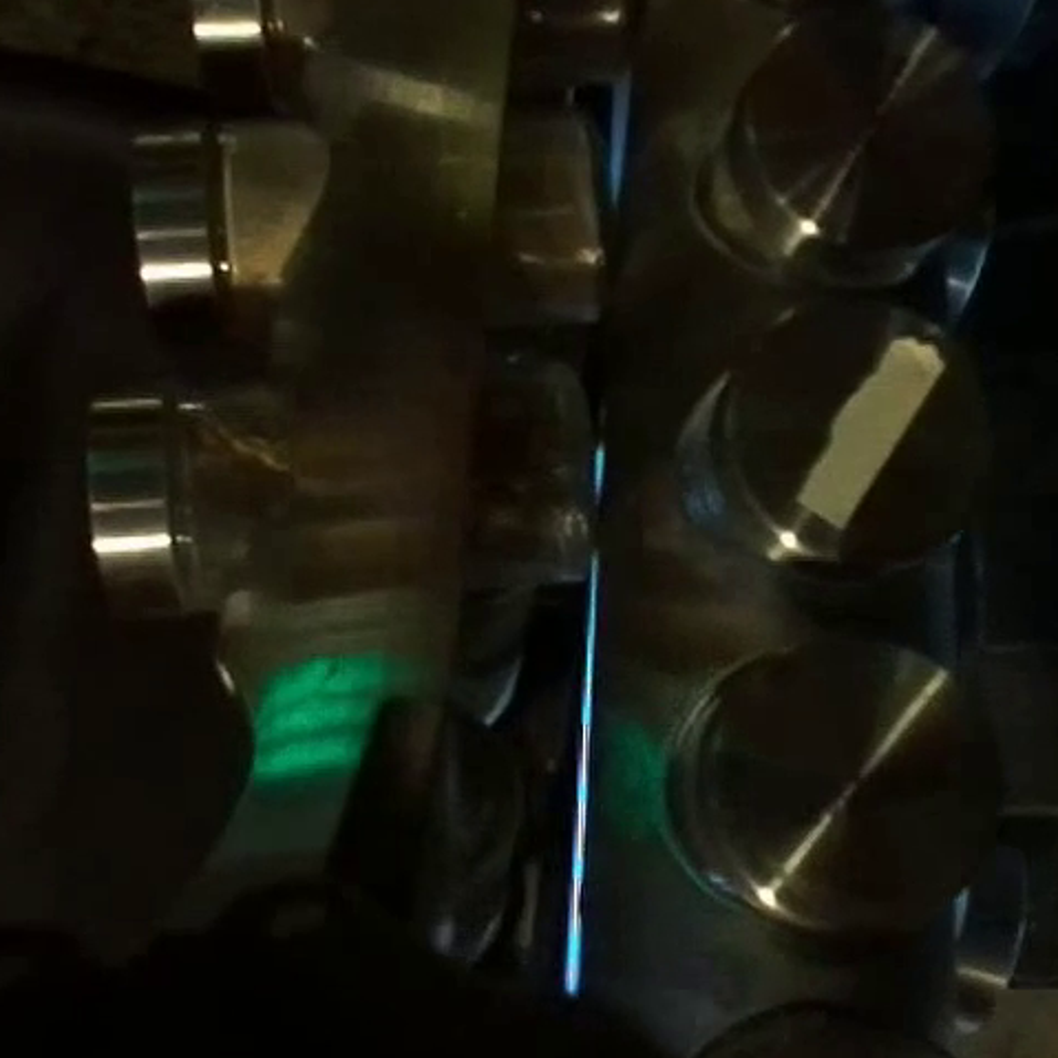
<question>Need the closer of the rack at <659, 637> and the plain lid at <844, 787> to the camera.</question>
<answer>the plain lid</answer>
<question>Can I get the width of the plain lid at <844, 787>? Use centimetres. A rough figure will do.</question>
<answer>around 5 cm</answer>
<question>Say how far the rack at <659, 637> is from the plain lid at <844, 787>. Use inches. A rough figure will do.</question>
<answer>around 2 in</answer>
